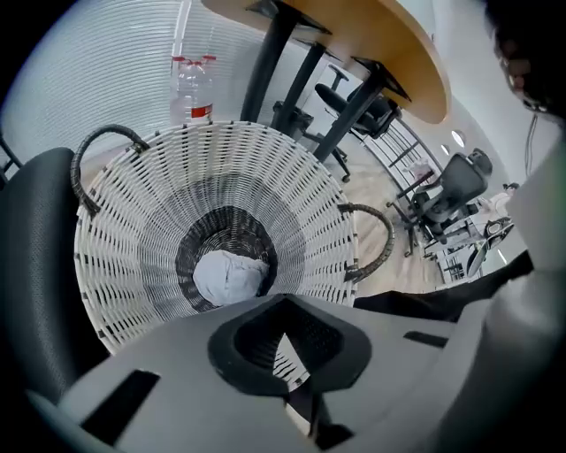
Question: Going by depth from the camera, is point (330, 274) the nearer one relative to point (377, 230)?
Answer: Yes

Question: Depth-wise, how much farther is point (372, 239) than point (335, 297)?
Answer: 80.3 centimetres

Question: Find the real distance, not the image one, between point (405, 228) and point (377, 230).
Answer: 61.3 centimetres

Question: What's the camera depth reading for point (260, 226)?
Answer: 45.3 centimetres

Question: Could you estimate how far point (272, 232) is from the camera?
Answer: 42.4 centimetres

Question: Give the 3D distance separating point (272, 232) and point (330, 274).
Answer: 24.8 centimetres

